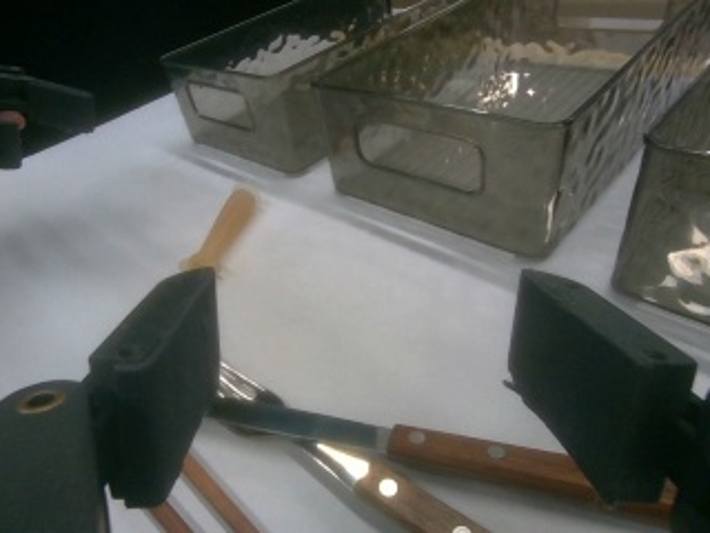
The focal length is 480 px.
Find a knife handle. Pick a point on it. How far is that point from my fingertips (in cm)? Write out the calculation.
Where the fingertips would meet: at (359, 294), depth ≈ 11.2 cm
Knife handle: at (522, 467), depth ≈ 15.8 cm
Forward = object depth − fingertip depth = 15.8 − 11.2 = 4.6 cm
Right of the fingertips ≈ 5.8 cm
Down from the fingertips ≈ 6.0 cm
Distance = √(forward² + right² + down²) = √(4.6² + 5.8² + 6.0²) = 9.5 cm
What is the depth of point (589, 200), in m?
0.26
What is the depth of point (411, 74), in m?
0.35
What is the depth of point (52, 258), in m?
0.33
